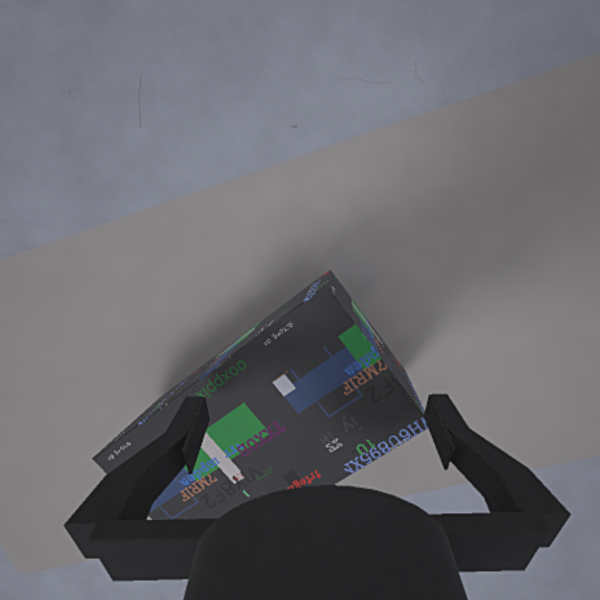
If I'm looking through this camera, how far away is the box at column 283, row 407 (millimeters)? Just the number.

166

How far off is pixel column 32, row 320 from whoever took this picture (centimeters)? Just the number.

25.4

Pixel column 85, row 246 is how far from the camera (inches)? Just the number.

9.4

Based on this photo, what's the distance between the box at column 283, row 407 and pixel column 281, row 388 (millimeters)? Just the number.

10

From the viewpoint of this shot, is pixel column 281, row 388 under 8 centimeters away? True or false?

False.

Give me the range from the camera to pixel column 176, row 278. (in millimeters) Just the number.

236

